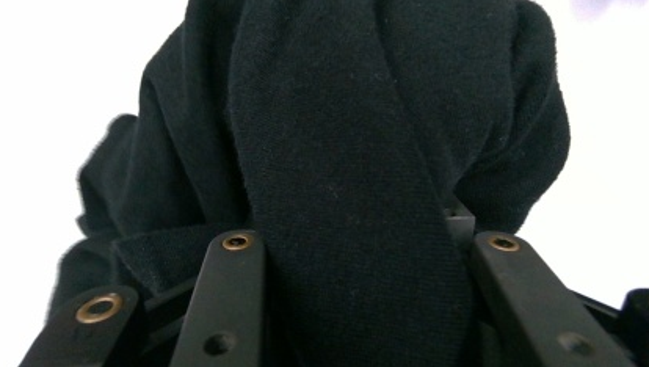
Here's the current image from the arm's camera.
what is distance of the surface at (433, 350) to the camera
2.5in.
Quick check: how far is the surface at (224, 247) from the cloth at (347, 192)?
1.2in.
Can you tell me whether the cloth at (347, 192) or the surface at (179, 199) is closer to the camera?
The cloth at (347, 192).
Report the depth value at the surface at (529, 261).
2.6in.
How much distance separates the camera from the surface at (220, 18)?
3.7in.
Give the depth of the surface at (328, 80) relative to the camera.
2.9in.
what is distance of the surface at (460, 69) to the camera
3.1in.
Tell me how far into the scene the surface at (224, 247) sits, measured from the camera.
2.9in.
